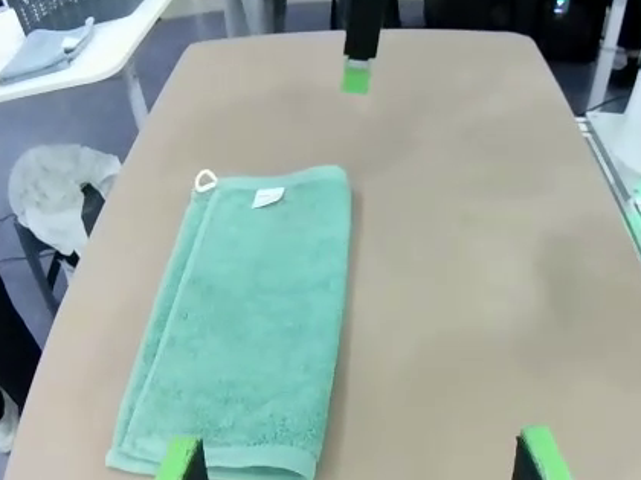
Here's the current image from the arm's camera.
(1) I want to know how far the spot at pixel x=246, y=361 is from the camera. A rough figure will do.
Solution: Looks like 0.46 m.
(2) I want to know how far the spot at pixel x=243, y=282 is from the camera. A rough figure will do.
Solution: Looks like 0.53 m.
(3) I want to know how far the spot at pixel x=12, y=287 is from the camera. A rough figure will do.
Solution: Looks like 1.79 m.
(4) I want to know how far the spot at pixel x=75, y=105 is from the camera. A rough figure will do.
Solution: Looks like 2.66 m.
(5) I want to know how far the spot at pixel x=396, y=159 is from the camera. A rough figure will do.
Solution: Looks like 0.65 m.
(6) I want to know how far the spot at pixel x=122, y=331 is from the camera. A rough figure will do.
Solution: Looks like 0.50 m.
